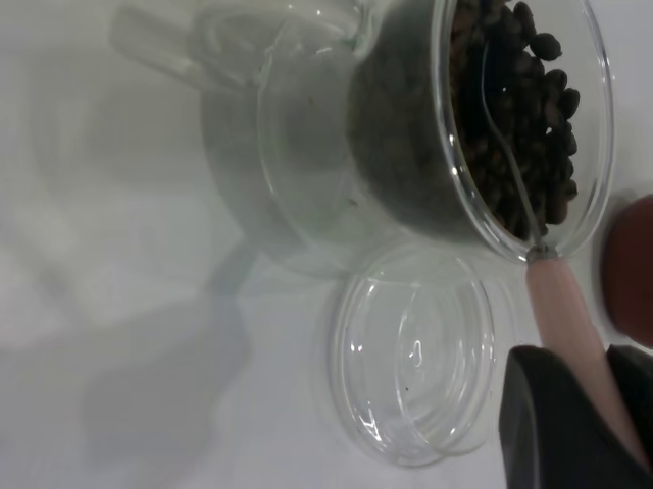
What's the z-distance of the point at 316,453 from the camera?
0.222 metres.
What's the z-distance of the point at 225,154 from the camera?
0.199 metres.
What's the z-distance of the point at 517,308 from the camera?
0.307 metres.
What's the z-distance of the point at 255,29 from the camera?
0.208 metres.
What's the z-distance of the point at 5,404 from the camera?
0.156 metres.
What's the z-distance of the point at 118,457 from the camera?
0.175 metres.
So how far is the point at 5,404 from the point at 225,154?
0.094 metres.
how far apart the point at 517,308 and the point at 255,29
0.183 metres.
